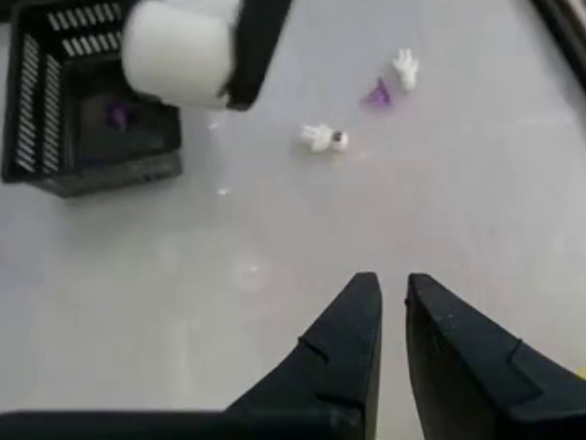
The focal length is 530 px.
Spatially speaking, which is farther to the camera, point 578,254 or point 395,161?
point 395,161

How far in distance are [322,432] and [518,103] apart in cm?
41.2

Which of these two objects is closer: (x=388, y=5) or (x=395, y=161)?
(x=395, y=161)

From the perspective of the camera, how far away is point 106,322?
354 millimetres

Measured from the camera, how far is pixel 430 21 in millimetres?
438

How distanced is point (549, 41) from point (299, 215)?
0.257 metres

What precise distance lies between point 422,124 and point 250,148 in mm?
130

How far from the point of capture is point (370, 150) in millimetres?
389

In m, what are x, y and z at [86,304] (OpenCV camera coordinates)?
(-0.132, 0.055, 0.360)

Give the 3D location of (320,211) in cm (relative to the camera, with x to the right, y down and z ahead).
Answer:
(2.0, -0.6, 37.1)

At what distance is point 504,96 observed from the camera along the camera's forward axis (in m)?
0.398

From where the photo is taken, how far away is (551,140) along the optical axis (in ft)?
1.237

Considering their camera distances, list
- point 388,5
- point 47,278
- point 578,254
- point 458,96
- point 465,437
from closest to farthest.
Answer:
point 465,437 → point 578,254 → point 47,278 → point 458,96 → point 388,5

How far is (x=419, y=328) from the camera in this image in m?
0.090

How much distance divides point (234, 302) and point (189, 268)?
0.040 m

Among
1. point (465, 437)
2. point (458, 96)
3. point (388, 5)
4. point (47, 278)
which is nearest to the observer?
point (465, 437)

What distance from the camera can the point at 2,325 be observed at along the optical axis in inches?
14.19

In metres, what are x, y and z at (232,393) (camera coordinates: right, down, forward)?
(-0.035, 0.104, 0.325)

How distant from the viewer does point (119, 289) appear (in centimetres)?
36.2

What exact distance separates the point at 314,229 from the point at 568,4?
11.55 inches

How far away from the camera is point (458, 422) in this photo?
73 millimetres

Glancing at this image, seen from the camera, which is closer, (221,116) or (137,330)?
(137,330)

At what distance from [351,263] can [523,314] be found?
115 millimetres
